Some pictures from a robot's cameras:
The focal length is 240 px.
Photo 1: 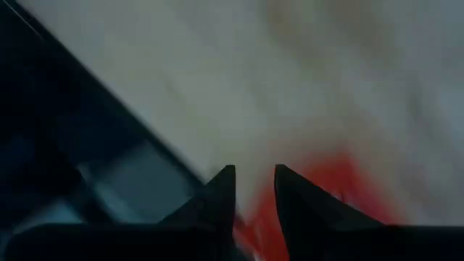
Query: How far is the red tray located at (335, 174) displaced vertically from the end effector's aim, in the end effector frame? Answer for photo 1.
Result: Down by 4.8 centimeters
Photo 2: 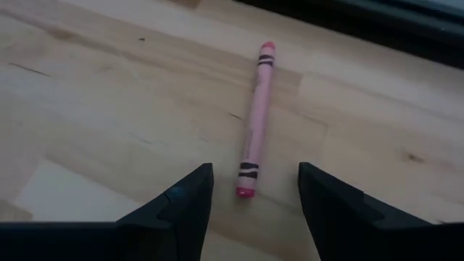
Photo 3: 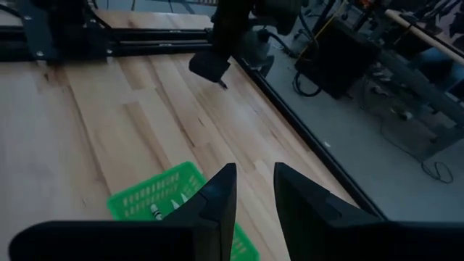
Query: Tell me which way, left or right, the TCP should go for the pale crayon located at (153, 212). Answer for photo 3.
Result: Left
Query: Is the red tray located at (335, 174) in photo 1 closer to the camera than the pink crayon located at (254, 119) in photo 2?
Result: Nope
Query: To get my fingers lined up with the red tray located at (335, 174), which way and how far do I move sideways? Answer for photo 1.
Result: Right by 7.5 centimeters
